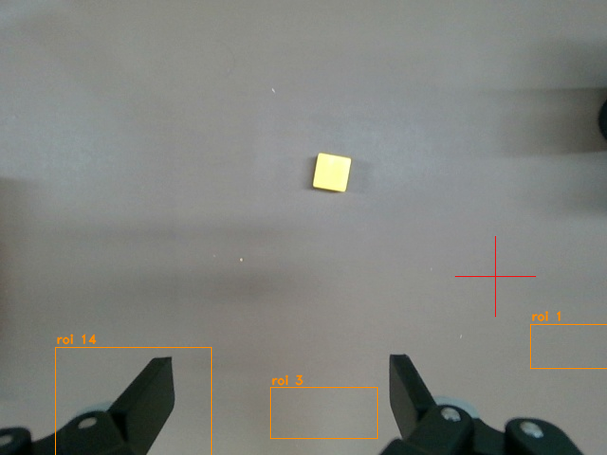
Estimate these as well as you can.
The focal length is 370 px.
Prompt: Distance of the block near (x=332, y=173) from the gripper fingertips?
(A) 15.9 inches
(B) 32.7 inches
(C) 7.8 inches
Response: A

